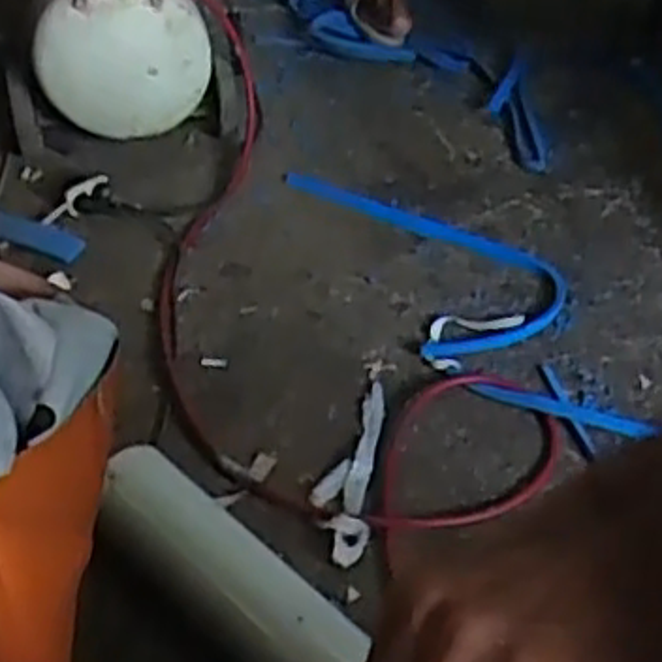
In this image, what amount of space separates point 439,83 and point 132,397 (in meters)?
0.99

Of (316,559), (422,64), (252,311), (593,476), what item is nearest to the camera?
(593,476)

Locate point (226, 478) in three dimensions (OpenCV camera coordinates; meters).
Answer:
(-0.130, 0.188, 1.393)

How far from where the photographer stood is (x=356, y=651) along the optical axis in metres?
1.09

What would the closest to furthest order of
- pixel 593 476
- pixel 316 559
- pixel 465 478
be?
pixel 593 476 → pixel 316 559 → pixel 465 478

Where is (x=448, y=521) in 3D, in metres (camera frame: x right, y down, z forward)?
(0.147, 0.239, 1.339)

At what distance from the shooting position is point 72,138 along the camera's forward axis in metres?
1.89

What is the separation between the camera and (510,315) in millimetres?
1660

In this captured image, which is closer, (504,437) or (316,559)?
(316,559)

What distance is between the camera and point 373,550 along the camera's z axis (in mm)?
1306

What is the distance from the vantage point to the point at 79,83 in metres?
1.77

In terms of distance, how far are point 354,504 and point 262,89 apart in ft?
3.12

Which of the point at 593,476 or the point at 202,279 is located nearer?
the point at 593,476

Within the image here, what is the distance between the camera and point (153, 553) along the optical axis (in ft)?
3.95

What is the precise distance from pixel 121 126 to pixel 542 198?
71.9cm

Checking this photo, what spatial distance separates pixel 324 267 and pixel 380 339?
0.593 feet

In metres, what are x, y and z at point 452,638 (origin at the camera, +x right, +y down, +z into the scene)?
(0.036, 0.091, 0.313)

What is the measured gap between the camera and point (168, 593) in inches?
46.31

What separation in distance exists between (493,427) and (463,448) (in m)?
0.06

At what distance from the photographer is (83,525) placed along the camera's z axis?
1.701 feet

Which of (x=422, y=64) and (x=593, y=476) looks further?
(x=422, y=64)

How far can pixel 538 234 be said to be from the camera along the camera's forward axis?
1820 mm

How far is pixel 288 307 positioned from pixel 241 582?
1.821ft
